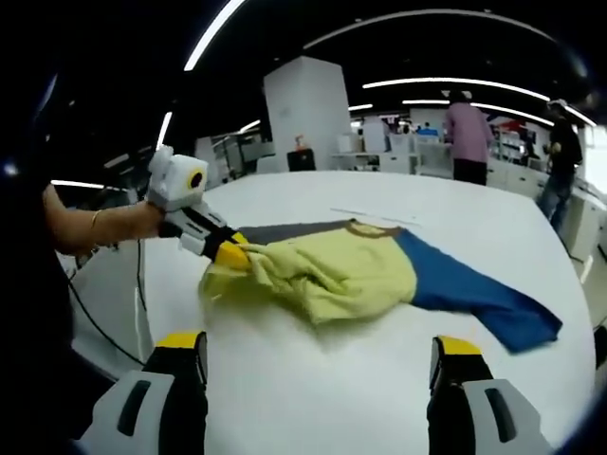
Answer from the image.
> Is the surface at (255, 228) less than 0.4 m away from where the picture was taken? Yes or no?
No
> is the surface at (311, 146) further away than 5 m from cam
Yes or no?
No
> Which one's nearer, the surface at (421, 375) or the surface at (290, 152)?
surface at (421, 375)
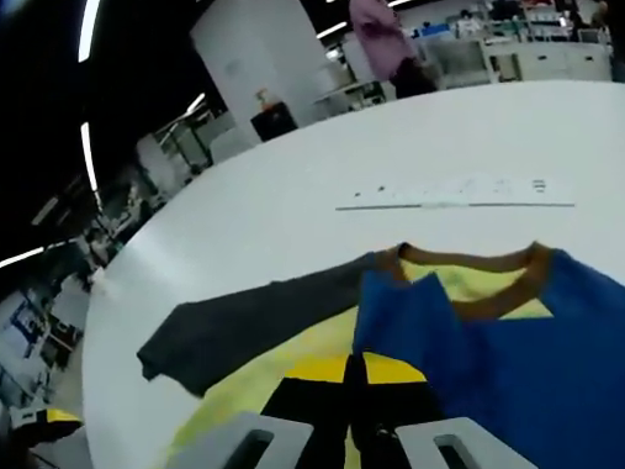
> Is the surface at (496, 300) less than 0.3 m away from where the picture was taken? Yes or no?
Yes
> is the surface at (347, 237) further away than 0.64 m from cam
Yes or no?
No
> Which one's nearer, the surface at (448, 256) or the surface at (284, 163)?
surface at (448, 256)
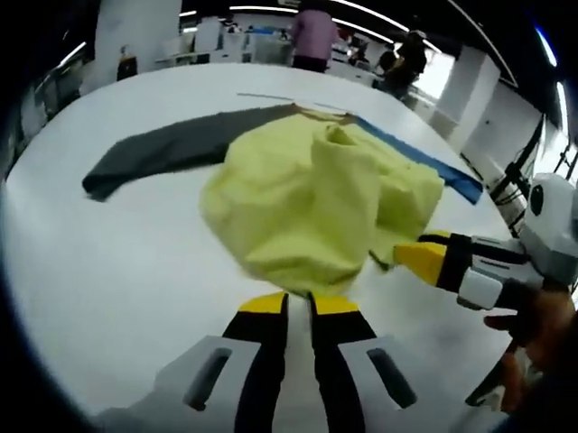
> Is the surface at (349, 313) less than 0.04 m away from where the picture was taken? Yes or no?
No
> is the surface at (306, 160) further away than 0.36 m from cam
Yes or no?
No
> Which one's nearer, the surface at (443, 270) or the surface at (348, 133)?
surface at (443, 270)
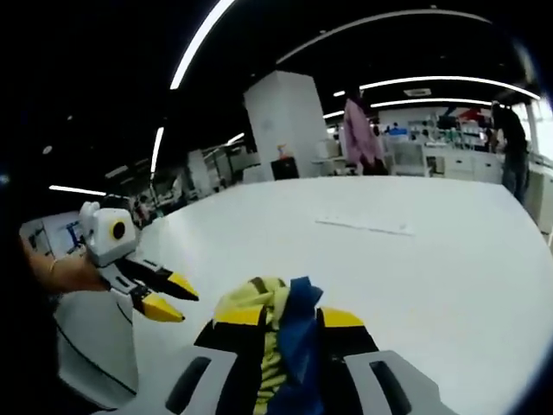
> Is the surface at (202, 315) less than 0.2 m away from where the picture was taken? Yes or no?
No
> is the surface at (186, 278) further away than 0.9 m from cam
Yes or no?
No
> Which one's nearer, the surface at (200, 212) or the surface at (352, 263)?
surface at (352, 263)
